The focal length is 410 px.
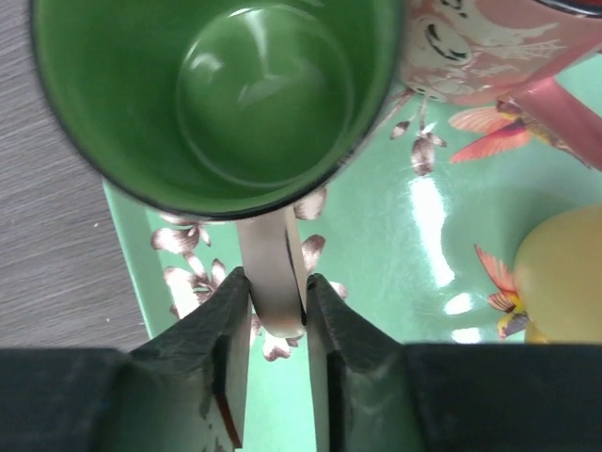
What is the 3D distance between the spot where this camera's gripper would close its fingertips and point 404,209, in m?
0.096

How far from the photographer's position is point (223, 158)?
0.135m

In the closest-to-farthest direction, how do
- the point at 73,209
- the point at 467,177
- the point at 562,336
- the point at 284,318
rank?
the point at 284,318 < the point at 562,336 < the point at 467,177 < the point at 73,209

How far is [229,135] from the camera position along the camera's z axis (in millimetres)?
135

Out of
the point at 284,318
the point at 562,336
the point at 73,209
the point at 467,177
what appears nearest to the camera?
the point at 284,318

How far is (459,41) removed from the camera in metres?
0.131

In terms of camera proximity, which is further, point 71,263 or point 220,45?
point 71,263

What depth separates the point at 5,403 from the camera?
1.17 inches

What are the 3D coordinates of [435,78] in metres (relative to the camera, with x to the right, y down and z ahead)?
(0.057, -0.062, 0.173)

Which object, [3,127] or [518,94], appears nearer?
[518,94]

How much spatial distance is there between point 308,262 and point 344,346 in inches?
5.61

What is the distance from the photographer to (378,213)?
217mm

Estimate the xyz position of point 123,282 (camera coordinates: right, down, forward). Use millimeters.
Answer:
(-105, 34, 237)

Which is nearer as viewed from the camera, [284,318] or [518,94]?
[284,318]

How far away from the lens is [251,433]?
0.781 ft

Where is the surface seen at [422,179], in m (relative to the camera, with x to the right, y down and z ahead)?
(0.063, -0.024, 0.214)

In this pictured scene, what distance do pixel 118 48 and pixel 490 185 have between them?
18.1cm

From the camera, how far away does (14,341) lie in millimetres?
246

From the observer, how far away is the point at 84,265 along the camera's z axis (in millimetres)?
237

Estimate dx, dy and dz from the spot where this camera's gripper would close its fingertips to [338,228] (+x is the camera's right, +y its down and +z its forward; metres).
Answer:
(0.028, -0.019, 0.071)

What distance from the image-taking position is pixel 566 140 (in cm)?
15.9

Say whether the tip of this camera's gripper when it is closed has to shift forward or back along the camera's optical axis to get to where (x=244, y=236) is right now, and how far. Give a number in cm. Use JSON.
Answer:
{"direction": "back", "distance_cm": 3.1}

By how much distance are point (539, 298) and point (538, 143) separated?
0.263 ft

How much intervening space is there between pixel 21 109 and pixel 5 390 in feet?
0.837

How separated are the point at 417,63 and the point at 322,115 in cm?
7.0

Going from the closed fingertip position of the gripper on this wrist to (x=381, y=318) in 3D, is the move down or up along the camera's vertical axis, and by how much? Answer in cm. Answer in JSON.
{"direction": "down", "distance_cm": 3.1}
